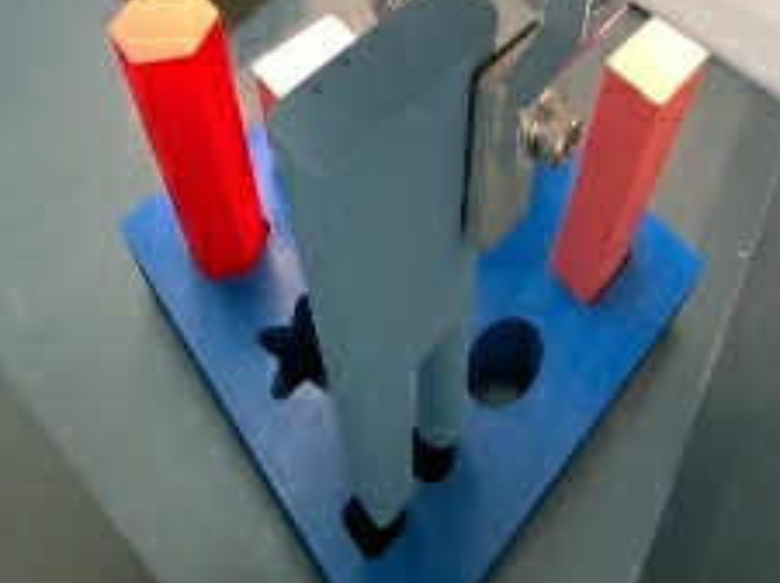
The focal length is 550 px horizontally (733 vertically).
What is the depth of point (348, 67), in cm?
11.8
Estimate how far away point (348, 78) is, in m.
0.116
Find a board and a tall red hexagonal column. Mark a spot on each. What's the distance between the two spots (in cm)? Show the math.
Board: at (511, 487), depth ≈ 23.8 cm
Tall red hexagonal column: at (195, 133), depth ≈ 22.3 cm
Gap in the image plane ≈ 17.4 cm
Depth gap = 23.8 − 22.3 = 1.5 cm
Total distance = √(gap in the image plane² + depth gap²) = √(17.4² + 1.5²) = 17.5 cm
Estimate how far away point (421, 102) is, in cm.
11.3
